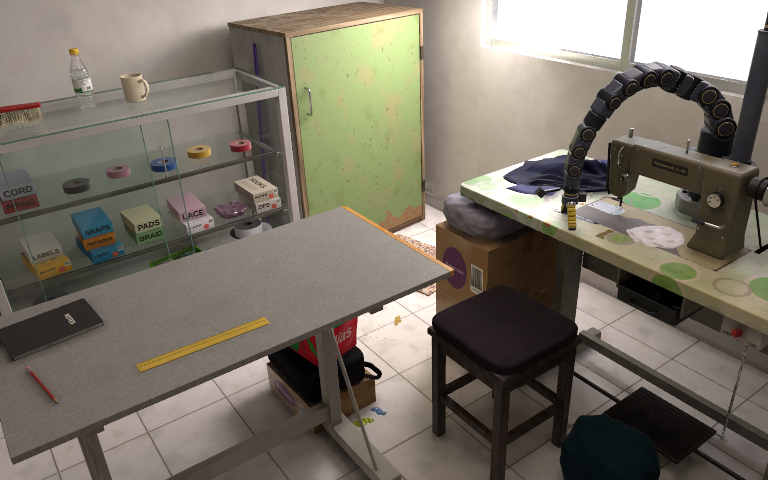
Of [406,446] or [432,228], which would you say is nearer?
[406,446]

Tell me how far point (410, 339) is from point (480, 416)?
0.53 m

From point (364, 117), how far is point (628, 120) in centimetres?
124.3

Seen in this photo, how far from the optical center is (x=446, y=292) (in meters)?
2.50

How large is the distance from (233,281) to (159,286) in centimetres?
19.9

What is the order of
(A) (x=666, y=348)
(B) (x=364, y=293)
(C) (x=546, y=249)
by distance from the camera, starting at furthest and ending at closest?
(A) (x=666, y=348) → (C) (x=546, y=249) → (B) (x=364, y=293)

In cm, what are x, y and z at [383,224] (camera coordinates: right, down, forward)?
(-0.3, -8.5, 354.7)

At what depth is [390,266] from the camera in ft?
5.88

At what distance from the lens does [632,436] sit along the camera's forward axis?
1.88 meters

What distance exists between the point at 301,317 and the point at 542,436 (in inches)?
42.88

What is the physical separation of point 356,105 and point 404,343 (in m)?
1.19

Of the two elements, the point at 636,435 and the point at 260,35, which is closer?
the point at 636,435

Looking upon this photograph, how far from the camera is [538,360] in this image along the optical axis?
1.86 metres

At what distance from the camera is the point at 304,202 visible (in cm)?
312.3

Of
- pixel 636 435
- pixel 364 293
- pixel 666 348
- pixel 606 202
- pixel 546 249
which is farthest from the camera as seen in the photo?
pixel 666 348

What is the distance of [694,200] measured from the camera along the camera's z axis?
1.97 metres

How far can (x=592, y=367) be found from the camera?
252.7 centimetres

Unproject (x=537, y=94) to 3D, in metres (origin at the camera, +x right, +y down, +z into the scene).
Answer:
(0.707, -0.670, 2.973)

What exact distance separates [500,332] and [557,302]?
1.832ft

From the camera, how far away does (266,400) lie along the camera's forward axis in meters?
2.44

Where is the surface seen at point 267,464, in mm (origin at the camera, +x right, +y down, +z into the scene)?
(-389, 750, 2154)

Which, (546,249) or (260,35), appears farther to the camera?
(260,35)

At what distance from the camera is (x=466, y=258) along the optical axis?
233.1cm
